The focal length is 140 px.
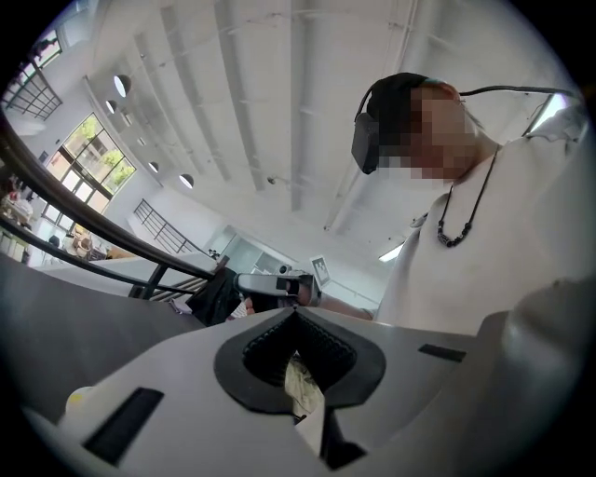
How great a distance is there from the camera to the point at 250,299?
21.9 cm

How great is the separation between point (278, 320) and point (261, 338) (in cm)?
2.1

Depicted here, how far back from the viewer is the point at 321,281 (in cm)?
27.6

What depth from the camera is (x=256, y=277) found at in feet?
0.699

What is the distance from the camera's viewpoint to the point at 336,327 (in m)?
0.074

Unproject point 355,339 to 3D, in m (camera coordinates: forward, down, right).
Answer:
(0.061, 0.052, 0.031)

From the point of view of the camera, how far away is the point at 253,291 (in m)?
0.209

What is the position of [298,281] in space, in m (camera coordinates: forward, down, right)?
(0.258, 0.078, 0.005)

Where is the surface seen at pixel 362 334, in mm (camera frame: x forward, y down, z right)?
(63, 51, 36)

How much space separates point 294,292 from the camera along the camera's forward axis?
24.8 centimetres

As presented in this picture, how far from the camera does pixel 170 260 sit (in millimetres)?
663

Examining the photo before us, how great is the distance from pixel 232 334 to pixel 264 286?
0.151 metres

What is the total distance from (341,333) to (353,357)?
0.053 ft

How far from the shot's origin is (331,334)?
6.9 cm

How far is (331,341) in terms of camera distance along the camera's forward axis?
68mm

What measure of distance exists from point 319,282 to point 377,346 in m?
0.221
